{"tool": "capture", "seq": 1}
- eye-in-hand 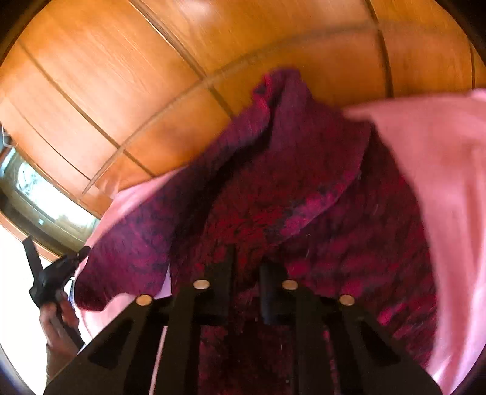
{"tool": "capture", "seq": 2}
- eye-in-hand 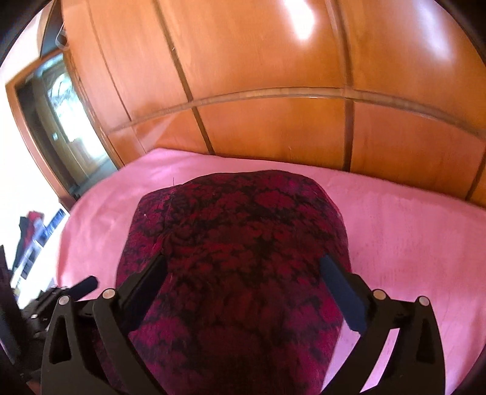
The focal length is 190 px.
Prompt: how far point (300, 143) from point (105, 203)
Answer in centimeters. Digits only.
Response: 60.0

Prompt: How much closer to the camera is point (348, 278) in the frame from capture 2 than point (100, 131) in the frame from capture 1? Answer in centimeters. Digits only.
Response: 42.3

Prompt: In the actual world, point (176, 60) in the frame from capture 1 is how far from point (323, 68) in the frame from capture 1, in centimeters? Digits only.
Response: 33.4

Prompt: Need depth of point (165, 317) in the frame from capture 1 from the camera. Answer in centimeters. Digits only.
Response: 6.5

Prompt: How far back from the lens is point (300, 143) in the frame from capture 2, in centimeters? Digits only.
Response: 41.0

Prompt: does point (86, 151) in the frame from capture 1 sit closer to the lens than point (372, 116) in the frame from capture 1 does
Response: No

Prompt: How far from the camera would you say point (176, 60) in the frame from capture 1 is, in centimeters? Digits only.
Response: 32.3

